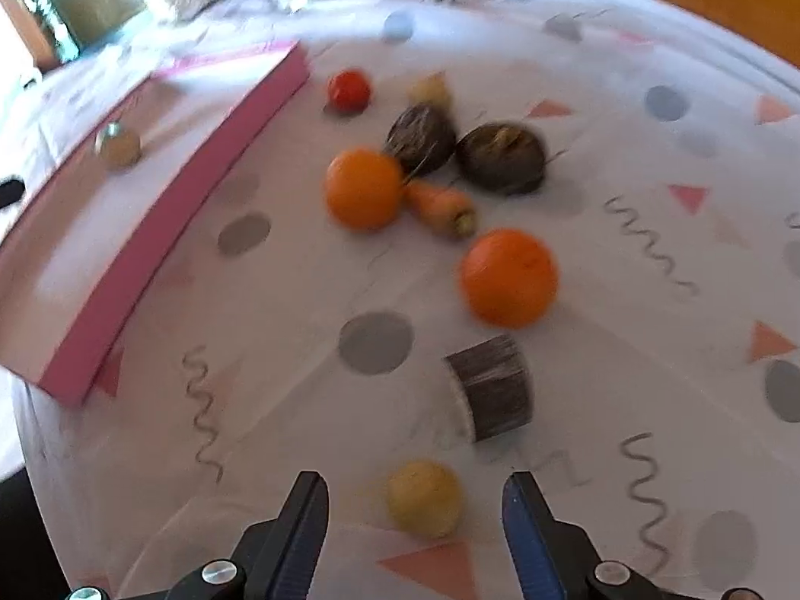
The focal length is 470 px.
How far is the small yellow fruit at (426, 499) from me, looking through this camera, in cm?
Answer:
14.1 centimeters
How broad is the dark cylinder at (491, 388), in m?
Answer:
0.024 meters
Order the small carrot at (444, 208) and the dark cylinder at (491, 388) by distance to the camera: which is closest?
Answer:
The dark cylinder
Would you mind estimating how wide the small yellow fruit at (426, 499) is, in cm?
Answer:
2.6 centimeters
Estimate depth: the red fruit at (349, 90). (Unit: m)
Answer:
0.261 meters
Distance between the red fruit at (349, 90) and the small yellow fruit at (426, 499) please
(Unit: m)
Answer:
0.248 meters
